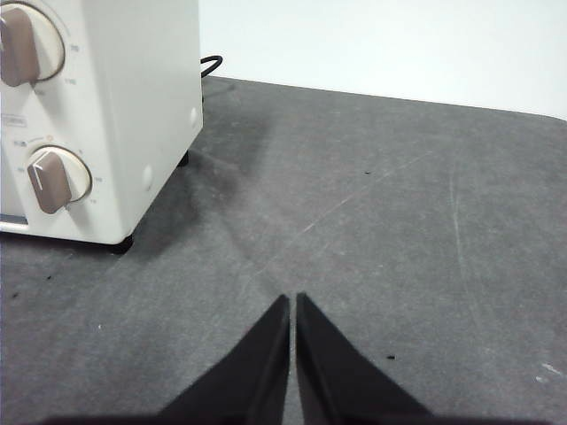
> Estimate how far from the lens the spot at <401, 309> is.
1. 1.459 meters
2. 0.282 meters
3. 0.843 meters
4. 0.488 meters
2
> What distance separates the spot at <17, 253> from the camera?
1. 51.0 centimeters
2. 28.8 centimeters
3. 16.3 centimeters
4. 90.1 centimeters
2
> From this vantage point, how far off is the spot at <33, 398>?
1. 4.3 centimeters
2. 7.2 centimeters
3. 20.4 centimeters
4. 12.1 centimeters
3
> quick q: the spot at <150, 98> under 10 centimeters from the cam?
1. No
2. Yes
1
